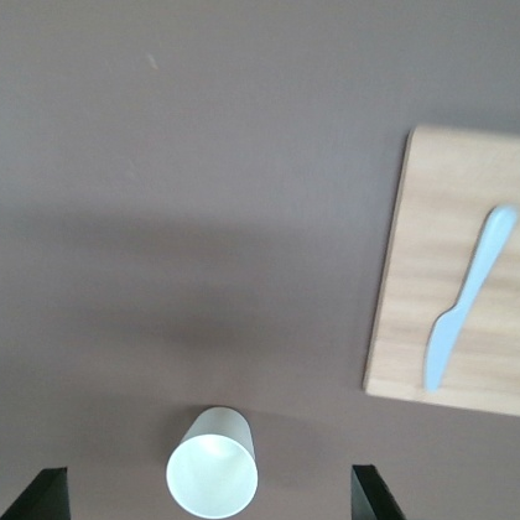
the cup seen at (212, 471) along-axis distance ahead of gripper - 28 cm
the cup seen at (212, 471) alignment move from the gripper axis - left by 1 cm, down by 14 cm
